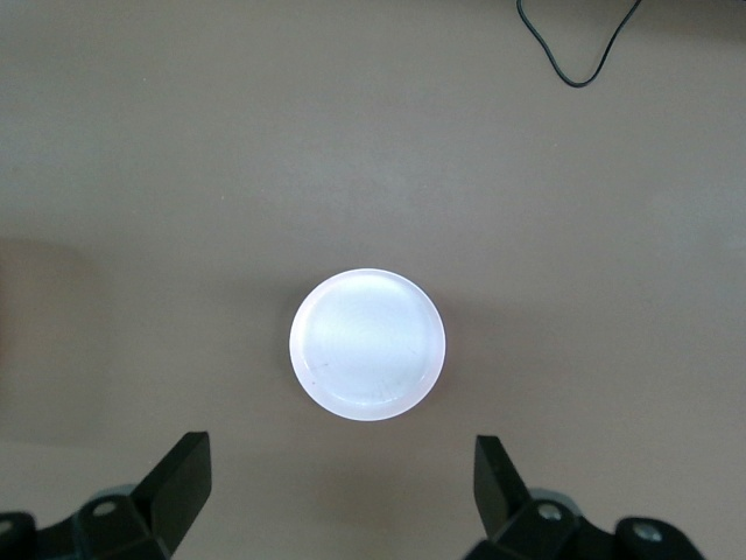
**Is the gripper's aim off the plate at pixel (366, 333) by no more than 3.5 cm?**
No

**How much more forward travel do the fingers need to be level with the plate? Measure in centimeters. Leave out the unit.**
38.2

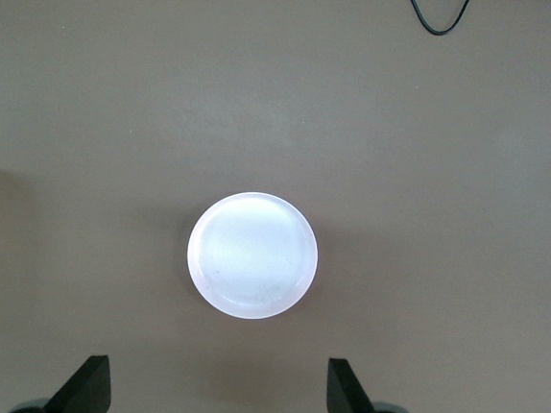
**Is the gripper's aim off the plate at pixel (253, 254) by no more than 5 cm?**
Yes

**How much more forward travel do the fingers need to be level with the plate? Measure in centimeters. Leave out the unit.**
37.9

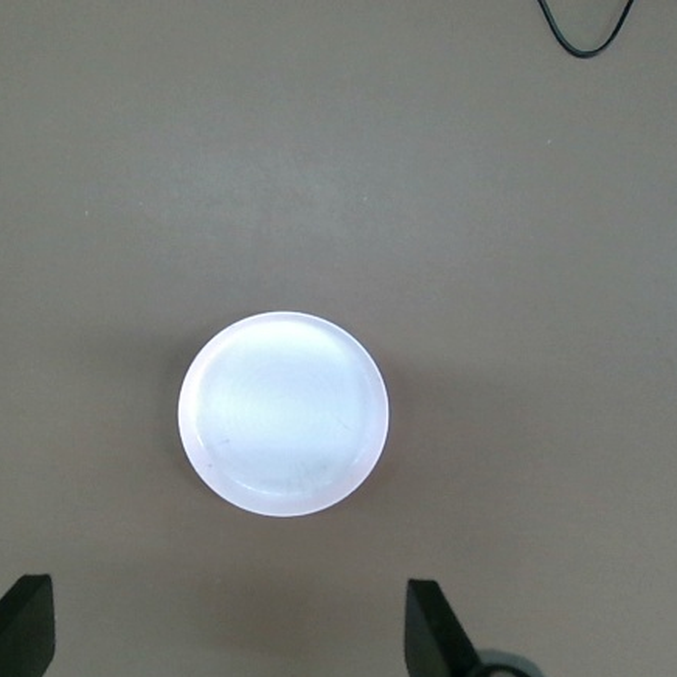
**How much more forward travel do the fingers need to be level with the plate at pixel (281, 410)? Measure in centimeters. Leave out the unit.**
37.9

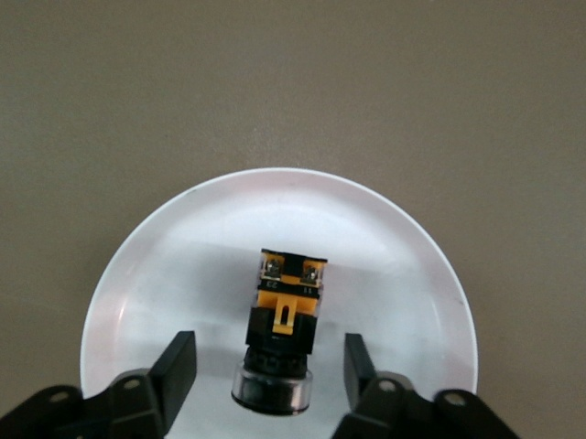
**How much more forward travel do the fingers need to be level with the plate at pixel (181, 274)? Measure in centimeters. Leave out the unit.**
1.7

